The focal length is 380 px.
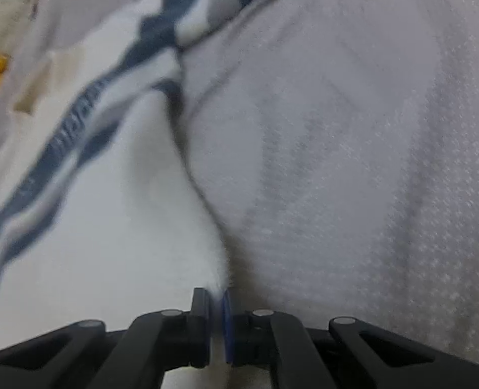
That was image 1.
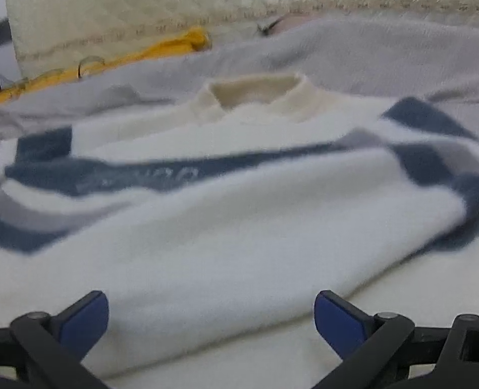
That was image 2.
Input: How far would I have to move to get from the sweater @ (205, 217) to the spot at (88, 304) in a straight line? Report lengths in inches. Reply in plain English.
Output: Roughly 5.0 in in a straight line.
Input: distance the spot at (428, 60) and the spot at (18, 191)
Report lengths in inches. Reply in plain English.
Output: My estimate is 24.3 in.
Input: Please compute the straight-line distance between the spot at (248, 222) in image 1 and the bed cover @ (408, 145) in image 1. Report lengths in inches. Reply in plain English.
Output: I get 3.7 in.
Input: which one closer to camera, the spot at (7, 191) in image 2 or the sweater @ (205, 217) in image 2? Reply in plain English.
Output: That's the sweater @ (205, 217) in image 2.
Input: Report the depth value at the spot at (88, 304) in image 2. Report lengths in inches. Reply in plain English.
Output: Approximately 4.3 in.
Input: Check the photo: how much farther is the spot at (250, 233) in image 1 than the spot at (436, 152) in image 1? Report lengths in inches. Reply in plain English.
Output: by 1.6 in
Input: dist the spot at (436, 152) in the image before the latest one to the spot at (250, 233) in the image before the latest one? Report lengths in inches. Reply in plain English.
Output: Best guess: 4.2 in.
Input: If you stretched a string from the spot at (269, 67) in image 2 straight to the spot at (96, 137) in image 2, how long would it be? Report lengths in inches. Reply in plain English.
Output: Close to 11.7 in.
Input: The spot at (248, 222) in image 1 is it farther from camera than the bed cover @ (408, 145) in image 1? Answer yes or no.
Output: yes
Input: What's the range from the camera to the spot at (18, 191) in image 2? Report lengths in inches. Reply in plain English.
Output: Looks like 12.4 in.
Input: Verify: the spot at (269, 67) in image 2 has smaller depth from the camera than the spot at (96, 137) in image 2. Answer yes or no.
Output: no
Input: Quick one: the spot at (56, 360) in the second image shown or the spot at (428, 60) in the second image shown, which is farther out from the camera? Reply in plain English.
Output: The spot at (428, 60) in the second image shown, I'd say.
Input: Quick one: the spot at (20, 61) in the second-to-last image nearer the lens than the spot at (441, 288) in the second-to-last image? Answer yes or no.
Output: no
